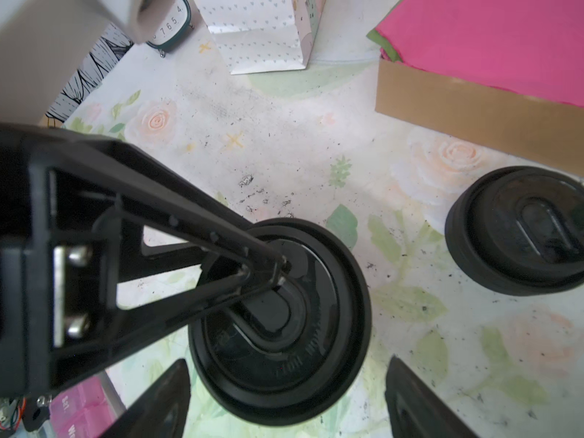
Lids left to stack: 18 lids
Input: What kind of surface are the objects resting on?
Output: A white floral-patterned tablecloth
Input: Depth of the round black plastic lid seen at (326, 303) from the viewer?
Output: ~10.2 cm.
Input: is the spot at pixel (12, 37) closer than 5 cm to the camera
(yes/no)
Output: No.
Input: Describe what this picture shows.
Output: A black gripper reaches over a round black plastic lid on a floral table covering, with another black lid to the right and a brown box with pink material at the top right.
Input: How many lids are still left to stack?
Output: There are 18 lids left to stack.
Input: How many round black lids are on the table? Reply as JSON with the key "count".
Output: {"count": 2}
